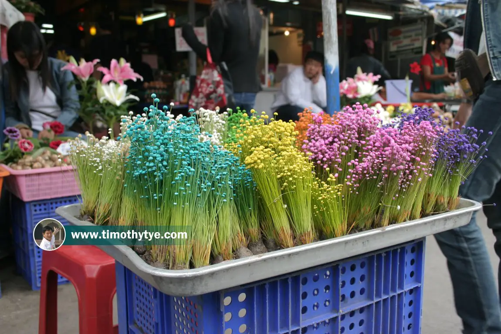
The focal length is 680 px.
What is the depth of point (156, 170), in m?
1.14
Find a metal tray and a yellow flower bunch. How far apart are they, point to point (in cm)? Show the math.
Metal tray: pixel (281, 256), depth ≈ 110.4 cm
Yellow flower bunch: pixel (270, 196), depth ≈ 120.2 cm
Difference in the image plane ≈ 9.6 cm
Depth difference = 120.2 - 110.4 = 9.8 cm
Straight-line distance = sqrt(difference in the image plane^2 + depth difference^2) = sqrt(9.6^2 + 9.8^2) = 13.7 cm
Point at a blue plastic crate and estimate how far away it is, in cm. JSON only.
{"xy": [25, 234], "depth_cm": 215.8}
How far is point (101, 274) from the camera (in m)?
1.44
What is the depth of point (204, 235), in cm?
112.9
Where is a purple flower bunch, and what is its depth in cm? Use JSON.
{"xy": [454, 166], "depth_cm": 141.1}
